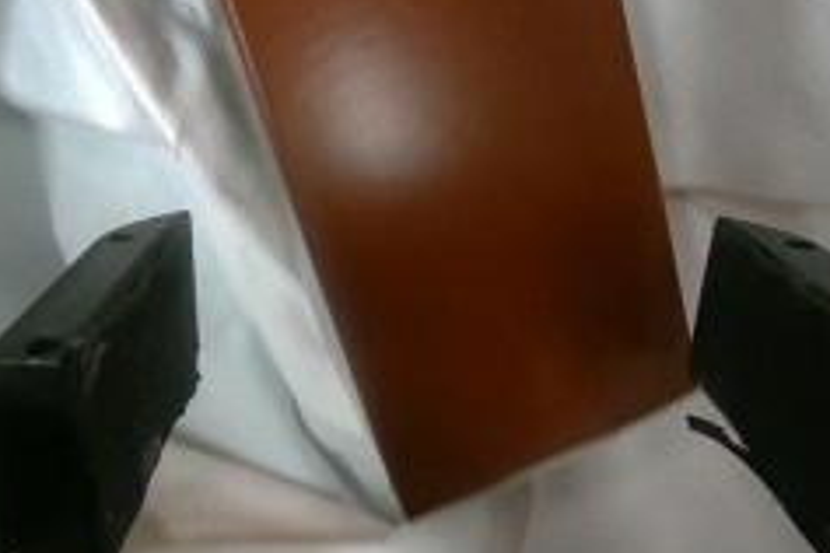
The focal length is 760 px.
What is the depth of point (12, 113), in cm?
15.9
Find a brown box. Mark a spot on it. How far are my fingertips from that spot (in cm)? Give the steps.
Where the fingertips would meet: pixel (430, 274), depth ≈ 11.2 cm
Brown box: pixel (436, 141), depth ≈ 9.4 cm
Forward = object depth - fingertip depth = 9.4 - 11.2 = -1.8 cm
Right of the fingertips ≈ -0.1 cm
Down from the fingertips ≈ -1.7 cm
Straight-line distance = √(forward² + right² + down²) = √((-1.8)² + (-0.1)² + (-1.7)²) = 2.5 cm
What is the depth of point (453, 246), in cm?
9.8
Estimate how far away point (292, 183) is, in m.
0.092
